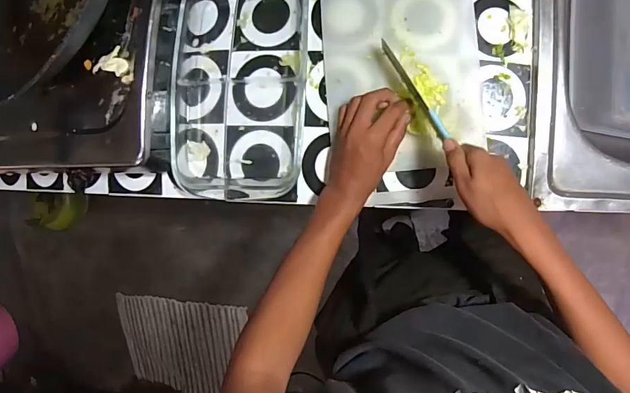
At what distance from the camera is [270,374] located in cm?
37.5

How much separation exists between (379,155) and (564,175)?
0.862 feet

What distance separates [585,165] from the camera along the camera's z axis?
500mm

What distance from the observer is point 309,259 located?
440 mm

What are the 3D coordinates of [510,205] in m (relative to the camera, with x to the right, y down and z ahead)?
(0.186, 0.009, 0.381)

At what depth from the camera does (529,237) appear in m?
0.360

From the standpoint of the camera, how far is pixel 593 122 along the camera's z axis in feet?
1.731

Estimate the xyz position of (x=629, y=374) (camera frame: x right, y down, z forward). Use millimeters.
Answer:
(272, 166, 283)

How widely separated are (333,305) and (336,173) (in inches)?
7.24

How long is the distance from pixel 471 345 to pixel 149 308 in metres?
1.451

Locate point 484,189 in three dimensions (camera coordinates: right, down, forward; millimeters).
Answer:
(163, -7, 392)

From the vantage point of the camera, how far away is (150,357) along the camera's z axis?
5.040 feet

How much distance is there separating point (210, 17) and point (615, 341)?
2.023 ft

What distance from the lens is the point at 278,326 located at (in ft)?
1.293

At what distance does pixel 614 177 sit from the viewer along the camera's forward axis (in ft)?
1.613

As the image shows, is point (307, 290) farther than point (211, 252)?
No

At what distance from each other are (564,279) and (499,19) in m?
0.354

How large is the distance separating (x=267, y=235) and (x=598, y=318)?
3.786 ft

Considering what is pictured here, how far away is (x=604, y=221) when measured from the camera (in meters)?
1.262
